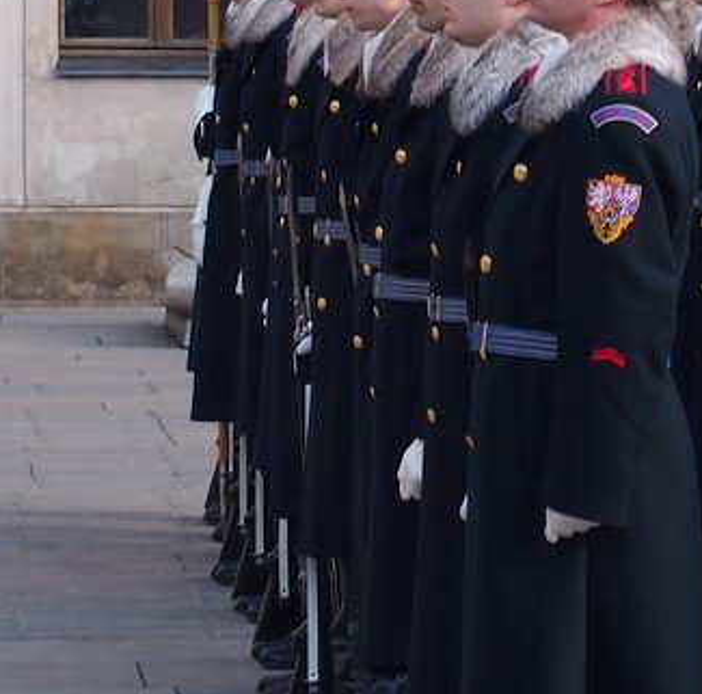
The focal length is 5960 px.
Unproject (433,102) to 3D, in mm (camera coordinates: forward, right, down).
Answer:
(11374, 157, -465)

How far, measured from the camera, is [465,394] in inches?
397

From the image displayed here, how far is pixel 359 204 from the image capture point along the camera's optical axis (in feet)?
40.8

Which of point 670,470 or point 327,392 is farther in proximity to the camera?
point 327,392

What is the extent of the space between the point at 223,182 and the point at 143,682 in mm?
2359

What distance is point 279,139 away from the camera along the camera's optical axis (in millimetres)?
14737

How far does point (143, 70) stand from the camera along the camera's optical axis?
33565 millimetres

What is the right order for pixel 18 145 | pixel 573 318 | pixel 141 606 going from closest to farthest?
pixel 573 318 → pixel 141 606 → pixel 18 145

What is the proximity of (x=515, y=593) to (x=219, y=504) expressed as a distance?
10167 mm

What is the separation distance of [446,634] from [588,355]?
1274 millimetres

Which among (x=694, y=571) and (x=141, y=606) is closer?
(x=694, y=571)

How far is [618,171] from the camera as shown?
8791mm

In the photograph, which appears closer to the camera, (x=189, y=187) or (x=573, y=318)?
(x=573, y=318)

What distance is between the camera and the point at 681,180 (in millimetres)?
8913

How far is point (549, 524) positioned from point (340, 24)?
4738mm

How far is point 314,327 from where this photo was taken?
1347 centimetres

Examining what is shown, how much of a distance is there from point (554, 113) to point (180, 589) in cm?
855

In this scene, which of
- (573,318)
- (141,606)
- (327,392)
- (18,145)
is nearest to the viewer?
(573,318)

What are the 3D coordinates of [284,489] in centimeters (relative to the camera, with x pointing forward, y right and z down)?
(1409, -16, 34)

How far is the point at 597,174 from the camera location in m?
8.80

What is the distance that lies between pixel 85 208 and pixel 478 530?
24411 millimetres

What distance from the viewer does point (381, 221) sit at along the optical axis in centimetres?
1183

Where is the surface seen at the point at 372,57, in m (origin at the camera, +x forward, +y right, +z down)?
(12.18, 0.04, -0.59)
